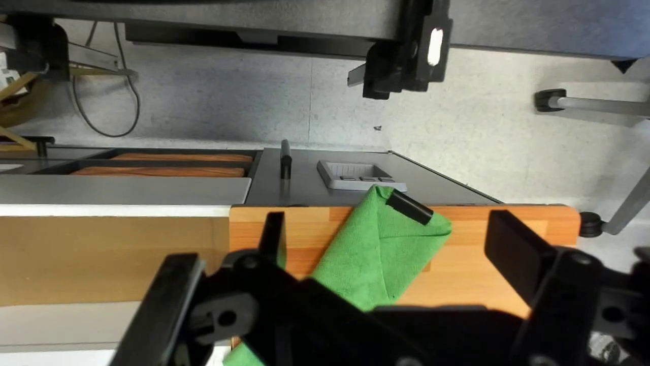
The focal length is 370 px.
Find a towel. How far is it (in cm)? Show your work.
Pixel: (375, 249)
Edge pixels: (344, 224), (417, 274)
Span in pixels = √((417 − 344)² + (274 − 224)²) = 88 px
Physical span ≈ 9.2 cm
Distance from the camera = focal length × physical span / span in pixels = 370 × 9.2 / 88 = 38.7 cm
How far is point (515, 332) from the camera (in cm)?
8.5
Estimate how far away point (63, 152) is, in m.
0.820
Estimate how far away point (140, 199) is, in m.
0.414
